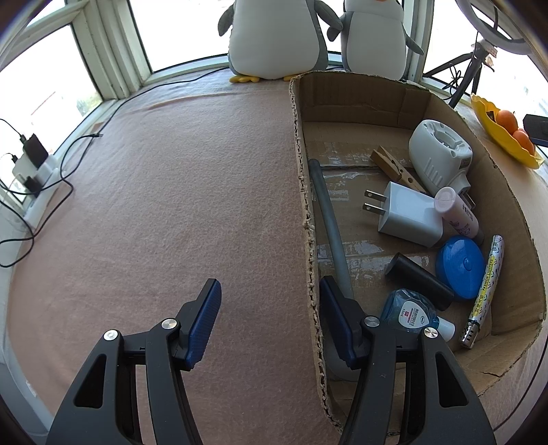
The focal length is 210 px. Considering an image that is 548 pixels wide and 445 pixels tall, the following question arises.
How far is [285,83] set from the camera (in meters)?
0.294

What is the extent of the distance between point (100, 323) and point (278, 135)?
25.3 centimetres

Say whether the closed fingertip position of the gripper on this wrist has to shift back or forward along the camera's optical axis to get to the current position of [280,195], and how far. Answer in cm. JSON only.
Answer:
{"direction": "forward", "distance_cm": 3.8}

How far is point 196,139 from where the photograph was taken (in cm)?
22.4

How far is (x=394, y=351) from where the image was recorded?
0.055 metres

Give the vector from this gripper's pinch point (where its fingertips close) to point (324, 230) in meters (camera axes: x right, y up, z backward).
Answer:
(0.039, 0.033, -0.015)

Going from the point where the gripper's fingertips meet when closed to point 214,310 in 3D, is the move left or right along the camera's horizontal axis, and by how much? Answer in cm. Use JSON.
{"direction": "left", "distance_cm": 3.0}

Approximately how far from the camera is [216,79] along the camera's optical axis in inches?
13.29

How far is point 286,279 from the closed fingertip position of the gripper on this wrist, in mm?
12

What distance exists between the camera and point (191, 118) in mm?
254

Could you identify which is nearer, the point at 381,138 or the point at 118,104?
the point at 381,138

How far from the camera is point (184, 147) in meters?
0.218

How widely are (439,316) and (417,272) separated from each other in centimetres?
4.2

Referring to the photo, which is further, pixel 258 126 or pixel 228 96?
pixel 228 96

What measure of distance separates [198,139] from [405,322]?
25.9 centimetres

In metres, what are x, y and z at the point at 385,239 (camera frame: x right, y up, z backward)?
(0.083, -0.008, -0.135)

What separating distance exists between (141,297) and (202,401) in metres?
0.088

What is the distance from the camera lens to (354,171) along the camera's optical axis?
0.169m

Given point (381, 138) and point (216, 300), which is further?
point (381, 138)

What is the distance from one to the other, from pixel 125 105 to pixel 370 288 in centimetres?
58.7

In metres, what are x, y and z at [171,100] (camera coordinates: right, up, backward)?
(-0.179, 0.232, -0.301)

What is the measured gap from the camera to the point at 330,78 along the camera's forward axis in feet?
0.558

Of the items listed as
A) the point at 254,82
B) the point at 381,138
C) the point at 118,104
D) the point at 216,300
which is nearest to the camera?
the point at 216,300

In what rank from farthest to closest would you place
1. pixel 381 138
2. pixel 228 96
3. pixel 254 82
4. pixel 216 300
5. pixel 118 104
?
pixel 118 104 → pixel 254 82 → pixel 228 96 → pixel 381 138 → pixel 216 300

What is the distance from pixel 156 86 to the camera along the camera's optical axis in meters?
0.387

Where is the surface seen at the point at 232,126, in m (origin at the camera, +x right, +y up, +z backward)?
(-0.045, 0.121, -0.228)

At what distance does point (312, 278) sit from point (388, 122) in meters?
0.232
